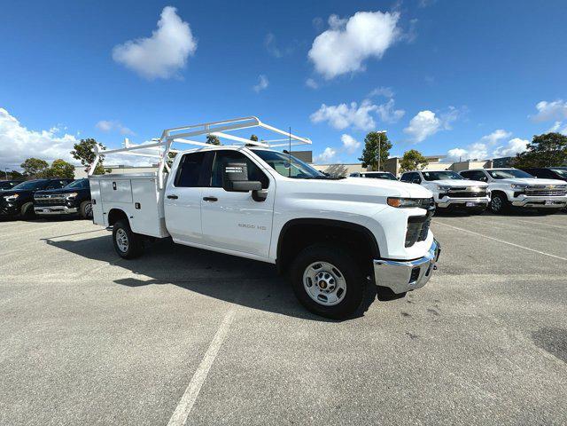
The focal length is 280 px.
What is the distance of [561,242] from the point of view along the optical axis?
20.6ft

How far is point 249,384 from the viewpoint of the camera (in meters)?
2.16

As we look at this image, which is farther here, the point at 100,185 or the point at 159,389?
the point at 100,185

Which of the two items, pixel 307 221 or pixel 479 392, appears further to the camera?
pixel 307 221

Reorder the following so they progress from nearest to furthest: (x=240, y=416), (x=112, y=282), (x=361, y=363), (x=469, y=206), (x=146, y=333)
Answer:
(x=240, y=416) < (x=361, y=363) < (x=146, y=333) < (x=112, y=282) < (x=469, y=206)

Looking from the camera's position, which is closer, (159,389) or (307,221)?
(159,389)

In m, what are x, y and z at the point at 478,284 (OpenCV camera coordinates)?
(2.79, 1.02, 4.03)

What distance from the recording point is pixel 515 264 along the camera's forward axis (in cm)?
484

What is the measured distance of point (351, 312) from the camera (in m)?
2.97

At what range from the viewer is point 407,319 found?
10.1 ft

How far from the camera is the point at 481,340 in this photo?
270cm

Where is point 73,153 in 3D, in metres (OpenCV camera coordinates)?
(-29.76, -8.50, 40.06)

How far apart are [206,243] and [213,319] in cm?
127

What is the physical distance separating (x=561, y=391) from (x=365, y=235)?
5.83ft

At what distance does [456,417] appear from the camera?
186 centimetres

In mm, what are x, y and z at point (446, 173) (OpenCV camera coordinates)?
(6720, -1621, 11594)

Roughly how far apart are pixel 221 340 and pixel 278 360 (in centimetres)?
63

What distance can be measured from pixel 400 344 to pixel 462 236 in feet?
18.1

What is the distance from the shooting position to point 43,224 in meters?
10.5

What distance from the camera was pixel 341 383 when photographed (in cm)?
217

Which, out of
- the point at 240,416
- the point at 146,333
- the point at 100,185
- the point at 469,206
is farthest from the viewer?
the point at 469,206

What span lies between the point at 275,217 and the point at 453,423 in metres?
2.28

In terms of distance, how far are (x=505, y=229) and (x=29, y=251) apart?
39.2 feet
